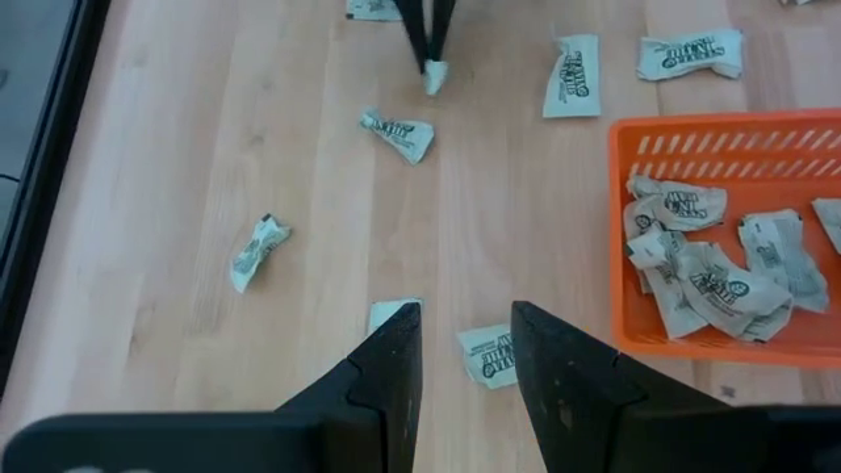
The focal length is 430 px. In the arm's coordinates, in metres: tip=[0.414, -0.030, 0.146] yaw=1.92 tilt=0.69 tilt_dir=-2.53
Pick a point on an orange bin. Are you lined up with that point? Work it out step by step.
Orange bin: pixel (760, 155)
Going straight down, the gripper lands at: (496, 350)
Offset right in the picture ≈ 0.142 m
Offset up in the picture ≈ 0.093 m
Picture right, in the arm's axes = (cos(yaw), sin(yaw)) = (cos(1.92), sin(1.92)) = (-0.342, 0.940)
Picture up, in the arm's axes = (-sin(yaw), cos(yaw)) = (-0.940, -0.342)
Move = offset right × picture right + offset up × picture up = 0.142 × (-0.342, 0.940) + 0.093 × (-0.940, -0.342) = (-0.136, 0.102) m
New position = tip + move = (0.414, -0.030) + (-0.136, 0.102) = (0.278, 0.072) m
Distance to move = √((-0.136)² + 0.102²) = 0.170 m
Lined up (within 0.02 m)? 0.170 ≥ 0.02, so no
